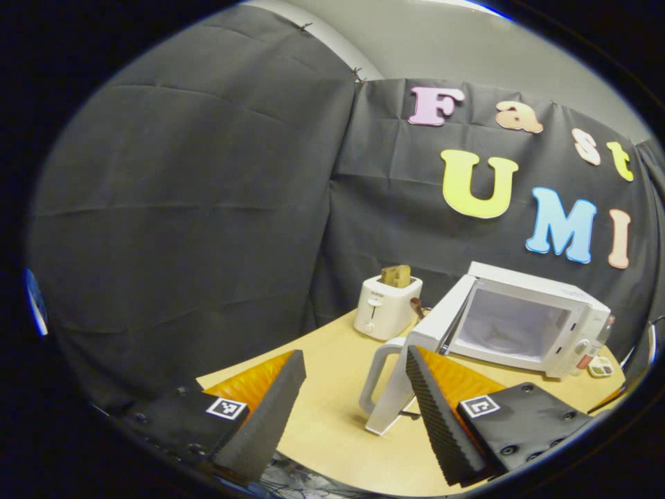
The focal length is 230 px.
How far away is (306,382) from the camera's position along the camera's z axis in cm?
38.0

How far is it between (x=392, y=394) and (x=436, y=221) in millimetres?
845

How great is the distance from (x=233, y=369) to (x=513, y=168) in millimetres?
1257

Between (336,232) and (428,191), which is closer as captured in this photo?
(428,191)

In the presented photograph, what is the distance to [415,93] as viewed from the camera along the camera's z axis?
2.829 feet

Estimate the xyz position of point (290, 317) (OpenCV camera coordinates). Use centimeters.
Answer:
(-20.8, 37.1, 101.1)

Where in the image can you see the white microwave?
(538, 326)

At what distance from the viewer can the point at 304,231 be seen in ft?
3.185

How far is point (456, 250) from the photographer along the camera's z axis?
0.832m

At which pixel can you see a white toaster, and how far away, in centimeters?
[386, 305], 56.5 centimeters

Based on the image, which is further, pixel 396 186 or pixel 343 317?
pixel 396 186

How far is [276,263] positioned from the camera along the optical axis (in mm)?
883

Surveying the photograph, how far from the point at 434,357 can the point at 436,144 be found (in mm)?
1051

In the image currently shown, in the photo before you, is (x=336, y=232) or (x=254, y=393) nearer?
(x=254, y=393)

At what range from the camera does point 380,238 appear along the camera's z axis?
0.982 m

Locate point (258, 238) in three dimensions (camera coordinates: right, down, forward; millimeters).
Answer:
(-276, -46, 793)

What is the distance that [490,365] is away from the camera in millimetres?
421

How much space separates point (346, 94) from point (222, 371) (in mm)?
1383

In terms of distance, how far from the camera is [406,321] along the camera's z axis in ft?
2.092
